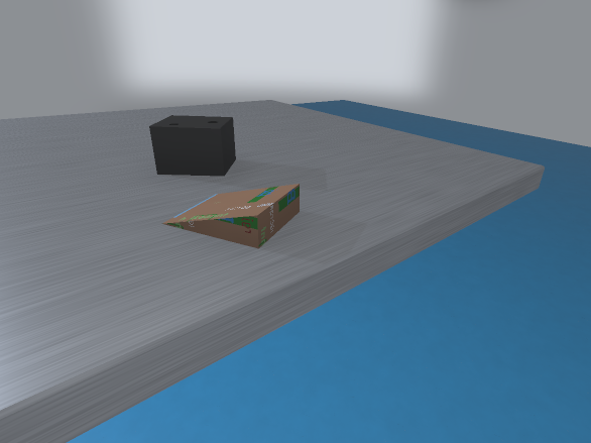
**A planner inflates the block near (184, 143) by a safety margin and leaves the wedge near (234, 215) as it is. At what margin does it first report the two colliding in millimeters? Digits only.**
45

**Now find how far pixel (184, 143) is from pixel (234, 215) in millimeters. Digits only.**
140

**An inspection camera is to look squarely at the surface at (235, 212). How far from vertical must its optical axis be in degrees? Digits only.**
16

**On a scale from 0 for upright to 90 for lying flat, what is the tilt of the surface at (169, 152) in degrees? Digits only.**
0

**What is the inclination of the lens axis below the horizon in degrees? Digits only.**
27

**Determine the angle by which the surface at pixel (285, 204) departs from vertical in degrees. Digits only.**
0

